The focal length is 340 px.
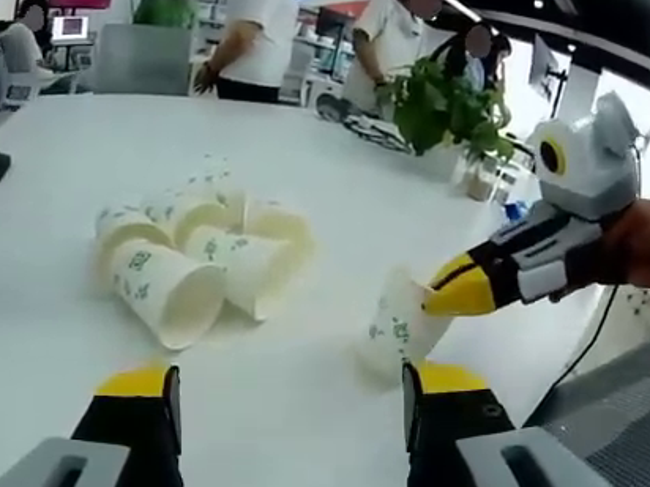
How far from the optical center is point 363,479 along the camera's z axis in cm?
19.5

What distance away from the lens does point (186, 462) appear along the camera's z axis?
0.561 ft

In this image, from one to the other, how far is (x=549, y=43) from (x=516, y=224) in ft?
16.710

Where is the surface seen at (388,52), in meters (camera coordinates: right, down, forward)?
(0.333, -0.918, 1.413)

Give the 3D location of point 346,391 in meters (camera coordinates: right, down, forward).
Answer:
(0.020, 0.124, 0.260)

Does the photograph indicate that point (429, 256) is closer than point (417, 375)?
No

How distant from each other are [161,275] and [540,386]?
16.02 inches

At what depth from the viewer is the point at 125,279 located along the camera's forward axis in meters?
0.220

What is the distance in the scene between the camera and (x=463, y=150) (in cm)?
85.0

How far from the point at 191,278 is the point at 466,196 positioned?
0.760 metres

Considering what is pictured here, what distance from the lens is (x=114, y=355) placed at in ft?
0.703

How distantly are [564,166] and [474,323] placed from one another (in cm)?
24.2

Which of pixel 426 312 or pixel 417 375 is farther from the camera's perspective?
pixel 426 312

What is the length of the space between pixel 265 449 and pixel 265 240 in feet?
0.592

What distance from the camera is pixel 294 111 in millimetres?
1120

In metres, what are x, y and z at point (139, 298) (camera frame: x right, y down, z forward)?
(-0.131, 0.042, 0.210)

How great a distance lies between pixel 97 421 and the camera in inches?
2.53

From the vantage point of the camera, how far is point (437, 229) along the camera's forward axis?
0.578 meters

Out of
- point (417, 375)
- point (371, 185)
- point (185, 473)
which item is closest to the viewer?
point (417, 375)

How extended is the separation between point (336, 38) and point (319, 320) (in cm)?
374.7

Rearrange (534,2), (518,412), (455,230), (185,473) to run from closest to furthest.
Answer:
1. (185,473)
2. (518,412)
3. (455,230)
4. (534,2)

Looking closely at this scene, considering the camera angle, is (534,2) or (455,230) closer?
(455,230)

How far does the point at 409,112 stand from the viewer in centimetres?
83.5
